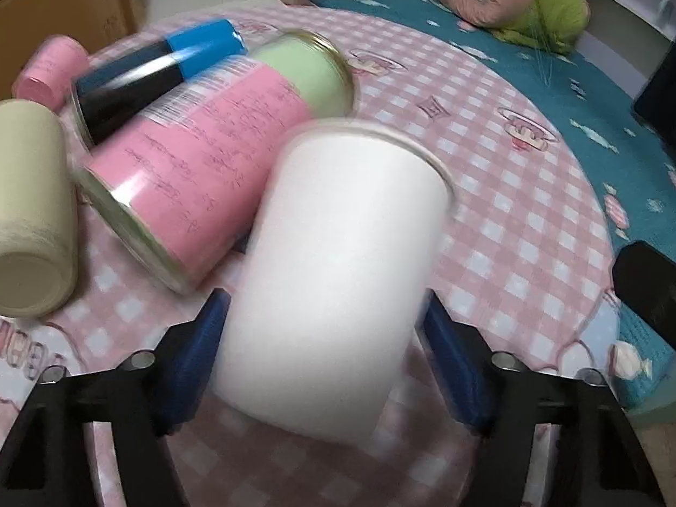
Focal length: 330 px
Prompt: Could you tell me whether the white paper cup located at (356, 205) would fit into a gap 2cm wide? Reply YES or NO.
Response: NO

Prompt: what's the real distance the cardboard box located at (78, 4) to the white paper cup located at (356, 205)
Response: about 96.9cm

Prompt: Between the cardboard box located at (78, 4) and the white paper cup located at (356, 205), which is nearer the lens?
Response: the white paper cup

